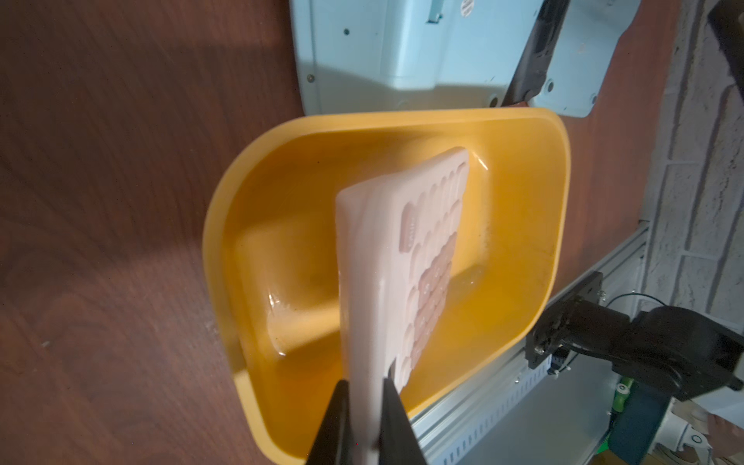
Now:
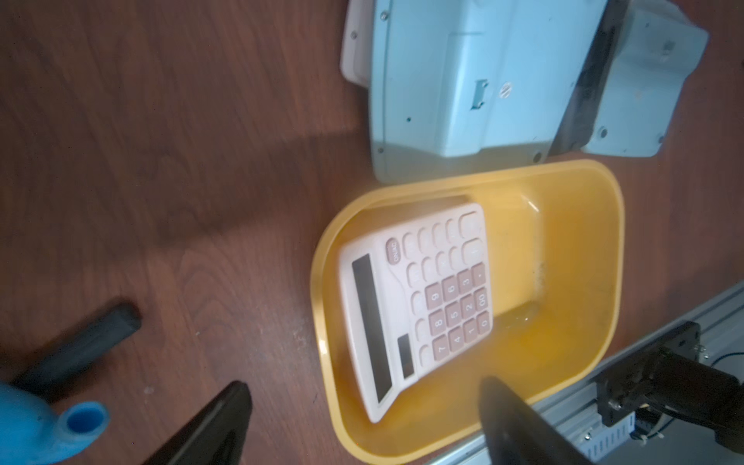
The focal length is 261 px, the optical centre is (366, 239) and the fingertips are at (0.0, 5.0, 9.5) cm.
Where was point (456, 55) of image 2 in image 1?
out of view
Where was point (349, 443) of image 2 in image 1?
[277, 454]
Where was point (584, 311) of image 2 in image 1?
[525, 272]
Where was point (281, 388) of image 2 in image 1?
[195, 394]
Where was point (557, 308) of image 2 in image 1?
[501, 271]
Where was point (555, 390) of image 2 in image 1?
[498, 352]
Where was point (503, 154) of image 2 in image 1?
[459, 94]
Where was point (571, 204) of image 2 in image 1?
[521, 161]
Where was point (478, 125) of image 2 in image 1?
[434, 50]
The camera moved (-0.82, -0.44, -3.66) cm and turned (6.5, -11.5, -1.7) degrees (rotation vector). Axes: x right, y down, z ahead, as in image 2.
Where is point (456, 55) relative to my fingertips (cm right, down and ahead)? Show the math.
Match in image 1: out of view, so can't triangulate
Depth by eye ≈ 14.2 cm
Right of the camera ≈ 4.9 cm
Down from the camera ≈ -9.4 cm
Offset = (right, down, depth) - fingertips = (4.9, -9.4, 14.2) - (0.0, 5.0, 9.5) = (4.9, -14.4, 4.7) cm
Is that point where the fingertips would close? no
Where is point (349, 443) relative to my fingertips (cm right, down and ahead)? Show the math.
Match in image 1: (277, 454)
Lens distortion: small
Corrected for the turn = (277, 454) rotated by (-6.5, 11.5, 1.7) degrees = (319, 493)
Disparity in y = 493 - 443 = 50 px
Pixels from centre = 493 - 239 = 254 px
Depth = (focal length · move down - pixels from centre · move ahead) / disparity = (261 · (-0.44) - 254 · (-3.66)) / 50 = (-114.84 - (-929.64)) / 50 = 814.8 / 50 = 16.3 cm
Right of the camera ≈ -1.0 cm
Down from the camera ≈ 11.9 cm
Offset = (right, down, depth) - fingertips = (-1.0, 11.9, 16.3) - (0.0, 5.0, 9.5) = (-1.0, 6.9, 6.8) cm
Is that point where the fingertips would close? no
